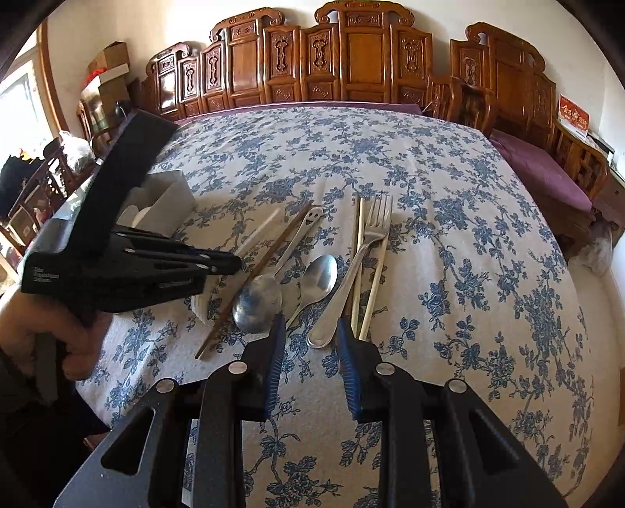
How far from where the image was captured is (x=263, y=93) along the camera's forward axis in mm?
1137

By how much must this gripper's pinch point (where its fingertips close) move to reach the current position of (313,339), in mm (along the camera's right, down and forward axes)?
(0, 21, 50)

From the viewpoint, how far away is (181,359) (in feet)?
0.566

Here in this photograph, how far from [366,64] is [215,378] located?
4.553 ft

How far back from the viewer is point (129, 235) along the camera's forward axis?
0.144m

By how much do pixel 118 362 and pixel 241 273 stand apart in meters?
0.165

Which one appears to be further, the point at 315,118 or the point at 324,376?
the point at 315,118

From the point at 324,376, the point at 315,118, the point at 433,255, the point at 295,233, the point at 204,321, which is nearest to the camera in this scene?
the point at 324,376

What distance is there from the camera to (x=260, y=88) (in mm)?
1120

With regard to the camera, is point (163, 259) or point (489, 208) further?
point (489, 208)

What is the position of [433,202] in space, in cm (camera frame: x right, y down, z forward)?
(15.7, -7.9, 27.6)

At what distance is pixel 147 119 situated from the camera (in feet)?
0.271

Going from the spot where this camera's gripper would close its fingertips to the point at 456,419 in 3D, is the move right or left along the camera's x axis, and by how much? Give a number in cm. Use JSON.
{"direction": "right", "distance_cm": 4.1}

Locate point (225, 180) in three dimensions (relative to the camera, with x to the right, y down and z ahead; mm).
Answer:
(-138, -134, 353)

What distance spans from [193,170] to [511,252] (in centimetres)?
52.8

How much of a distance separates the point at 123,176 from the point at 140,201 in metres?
0.303

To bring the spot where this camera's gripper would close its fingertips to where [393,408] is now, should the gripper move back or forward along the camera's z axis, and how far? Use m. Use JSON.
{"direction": "back", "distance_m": 0.072}

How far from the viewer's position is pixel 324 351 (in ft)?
0.565

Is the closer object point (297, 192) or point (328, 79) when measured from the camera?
point (297, 192)

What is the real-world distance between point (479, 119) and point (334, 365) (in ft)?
2.988

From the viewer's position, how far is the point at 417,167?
0.334 metres

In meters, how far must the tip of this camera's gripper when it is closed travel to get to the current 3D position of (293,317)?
0.065

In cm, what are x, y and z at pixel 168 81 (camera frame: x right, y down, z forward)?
(-107.3, -137.1, 117.1)

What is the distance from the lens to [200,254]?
0.178 m

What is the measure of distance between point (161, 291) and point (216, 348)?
0.290 ft

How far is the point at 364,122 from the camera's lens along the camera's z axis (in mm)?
484

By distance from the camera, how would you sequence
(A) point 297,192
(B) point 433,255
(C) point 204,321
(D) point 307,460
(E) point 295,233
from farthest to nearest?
(A) point 297,192
(E) point 295,233
(B) point 433,255
(C) point 204,321
(D) point 307,460
